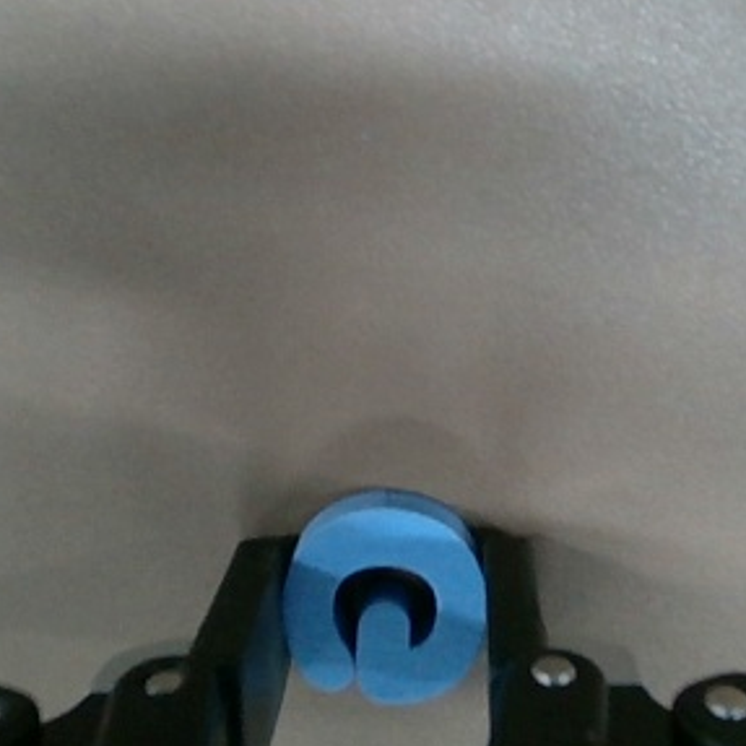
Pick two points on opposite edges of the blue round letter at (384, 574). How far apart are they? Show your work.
Physical size ≈ 3.2 cm
Edge pixels: (384, 489), (384, 705)
Size in the image = 705 − 489 = 216 px
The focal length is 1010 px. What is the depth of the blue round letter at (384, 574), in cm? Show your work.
Distance = focal length × physical size / size in the image = 1010 × 3.2 / 216 = 15.0 cm
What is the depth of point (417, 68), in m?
0.145
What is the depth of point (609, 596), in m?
0.156
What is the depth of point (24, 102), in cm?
14.5
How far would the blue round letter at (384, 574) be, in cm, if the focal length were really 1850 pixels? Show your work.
Distance = focal length × physical size / size in the image = 1850 × 3.2 / 216 = 27.4 cm
